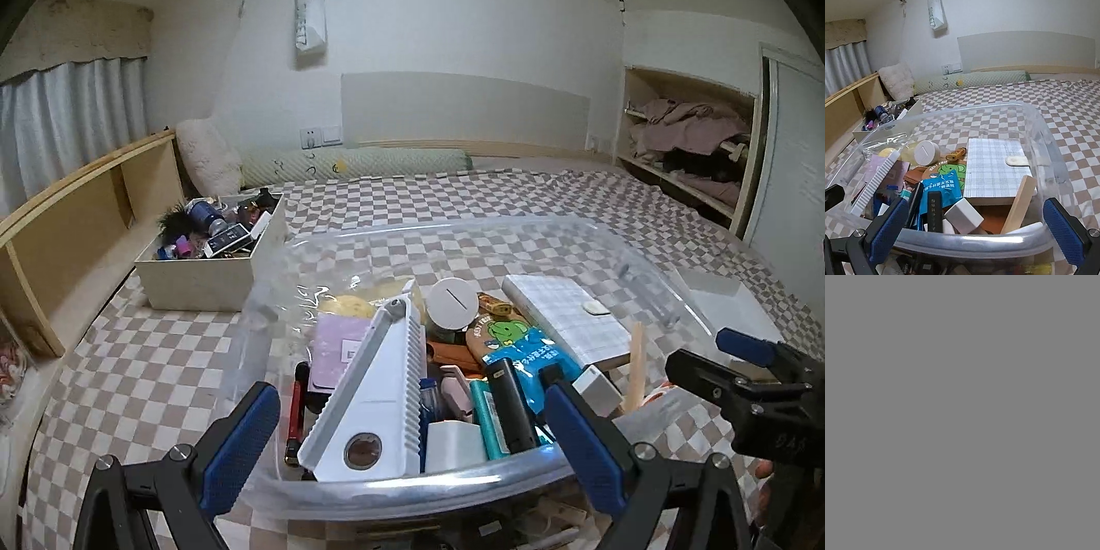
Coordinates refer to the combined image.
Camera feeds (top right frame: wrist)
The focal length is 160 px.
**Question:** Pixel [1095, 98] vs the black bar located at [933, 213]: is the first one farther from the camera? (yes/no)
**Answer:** Yes

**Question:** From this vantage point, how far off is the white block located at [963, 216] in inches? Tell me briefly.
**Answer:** Somewhere near 6.7 inches.

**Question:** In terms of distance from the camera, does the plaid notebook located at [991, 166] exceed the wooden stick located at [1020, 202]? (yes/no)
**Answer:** Yes

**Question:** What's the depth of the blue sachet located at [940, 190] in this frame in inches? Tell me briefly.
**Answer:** I'd say 8.3 inches.

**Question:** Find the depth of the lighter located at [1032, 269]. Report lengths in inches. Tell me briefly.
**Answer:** Around 7.2 inches.

